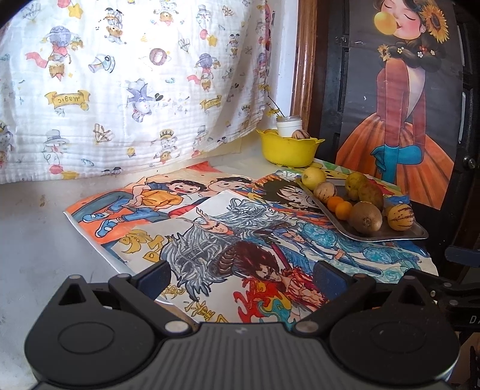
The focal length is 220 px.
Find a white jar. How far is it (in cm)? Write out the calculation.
Location: (289, 125)
Endpoints: (276, 127), (302, 125)
Size in the image = √((302 − 276)² + (127 − 125)²) = 26 px
Physical size ≈ 7.8 cm
Distance from the camera = focal length × physical size ÷ size in the image = 220 × 7.8 ÷ 26 = 66.0 cm
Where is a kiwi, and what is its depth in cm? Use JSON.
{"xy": [365, 217], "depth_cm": 29.5}
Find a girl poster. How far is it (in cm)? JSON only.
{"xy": [402, 120], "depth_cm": 72.9}
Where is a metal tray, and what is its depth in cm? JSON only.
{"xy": [418, 233], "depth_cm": 31.3}
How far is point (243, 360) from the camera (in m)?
0.046
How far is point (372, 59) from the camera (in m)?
0.692
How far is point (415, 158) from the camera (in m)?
0.751
